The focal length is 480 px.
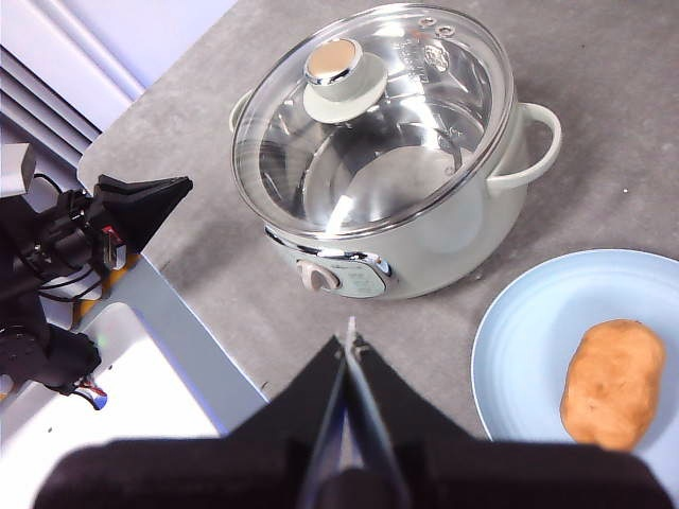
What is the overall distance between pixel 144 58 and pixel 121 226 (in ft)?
3.481

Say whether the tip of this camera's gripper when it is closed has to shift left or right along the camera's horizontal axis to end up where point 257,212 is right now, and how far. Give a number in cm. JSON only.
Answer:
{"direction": "left", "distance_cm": 7.5}

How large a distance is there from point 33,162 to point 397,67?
33.0cm

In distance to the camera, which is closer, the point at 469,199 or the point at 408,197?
the point at 469,199

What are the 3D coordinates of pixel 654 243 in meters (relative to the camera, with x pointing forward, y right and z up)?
(0.392, 0.249, 0.008)

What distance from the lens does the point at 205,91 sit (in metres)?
0.721

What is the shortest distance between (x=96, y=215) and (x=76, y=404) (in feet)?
0.811

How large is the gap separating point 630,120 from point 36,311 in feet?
1.911

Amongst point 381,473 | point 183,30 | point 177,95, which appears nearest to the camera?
point 381,473

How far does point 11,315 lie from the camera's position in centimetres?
42.9

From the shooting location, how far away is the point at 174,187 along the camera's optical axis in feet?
1.520

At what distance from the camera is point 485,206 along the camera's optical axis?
36.0 centimetres

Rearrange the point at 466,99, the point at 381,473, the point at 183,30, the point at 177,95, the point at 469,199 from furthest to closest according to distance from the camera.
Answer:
the point at 183,30
the point at 177,95
the point at 466,99
the point at 469,199
the point at 381,473

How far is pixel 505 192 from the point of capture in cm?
36.1

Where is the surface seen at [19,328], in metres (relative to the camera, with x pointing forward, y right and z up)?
(0.432, -0.295, -0.068)

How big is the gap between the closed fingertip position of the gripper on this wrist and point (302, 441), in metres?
0.062

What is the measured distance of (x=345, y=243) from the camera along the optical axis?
1.170 ft

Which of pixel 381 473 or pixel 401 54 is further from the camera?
pixel 401 54

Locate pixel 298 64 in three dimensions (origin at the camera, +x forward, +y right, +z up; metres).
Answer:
(0.441, -0.045, 0.174)

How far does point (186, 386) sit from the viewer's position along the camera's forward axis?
49.7cm

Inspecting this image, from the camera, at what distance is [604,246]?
0.405 m

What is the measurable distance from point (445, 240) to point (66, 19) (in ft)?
3.986

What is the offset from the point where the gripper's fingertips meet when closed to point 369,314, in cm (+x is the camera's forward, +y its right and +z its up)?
(32.2, 2.1, -3.3)

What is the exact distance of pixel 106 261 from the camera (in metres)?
0.441

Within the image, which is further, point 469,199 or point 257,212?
point 257,212

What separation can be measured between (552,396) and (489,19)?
0.447 meters

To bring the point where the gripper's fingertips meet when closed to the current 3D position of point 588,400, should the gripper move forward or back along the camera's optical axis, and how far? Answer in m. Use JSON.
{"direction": "forward", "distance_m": 0.178}
